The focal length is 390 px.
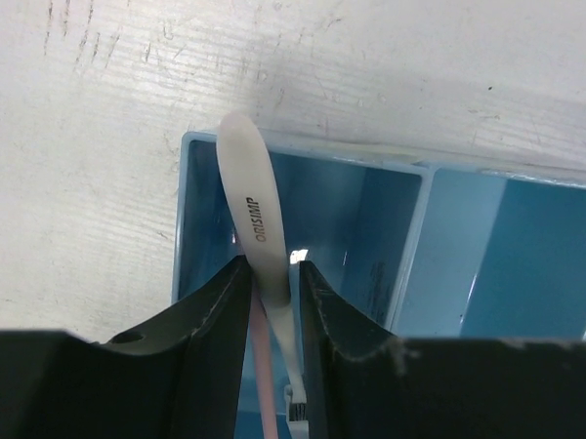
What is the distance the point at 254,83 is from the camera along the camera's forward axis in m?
0.173

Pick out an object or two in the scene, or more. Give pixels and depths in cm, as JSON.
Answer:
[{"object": "white toothbrush", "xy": [255, 204], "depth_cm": 12.1}]

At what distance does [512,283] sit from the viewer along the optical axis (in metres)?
0.178

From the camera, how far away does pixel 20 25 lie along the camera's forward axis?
16.1cm

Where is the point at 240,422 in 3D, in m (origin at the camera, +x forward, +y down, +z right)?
(0.213, 0.114, -0.029)

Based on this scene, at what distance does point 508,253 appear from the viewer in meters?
0.183

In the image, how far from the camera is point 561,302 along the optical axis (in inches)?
5.86

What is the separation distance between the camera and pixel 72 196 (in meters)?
0.183

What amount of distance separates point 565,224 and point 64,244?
0.226m

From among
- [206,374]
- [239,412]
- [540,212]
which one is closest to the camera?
[206,374]

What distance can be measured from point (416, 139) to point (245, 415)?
17.7 cm

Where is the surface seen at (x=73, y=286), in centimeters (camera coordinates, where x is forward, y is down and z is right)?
(19.7, 3.5, -11.4)

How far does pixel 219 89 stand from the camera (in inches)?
6.82

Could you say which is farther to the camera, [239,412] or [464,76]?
[239,412]

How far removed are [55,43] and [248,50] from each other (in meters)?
0.083

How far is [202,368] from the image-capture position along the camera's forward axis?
7.3 cm

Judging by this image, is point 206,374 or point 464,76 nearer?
point 206,374

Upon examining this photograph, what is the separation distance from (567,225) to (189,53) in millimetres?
171
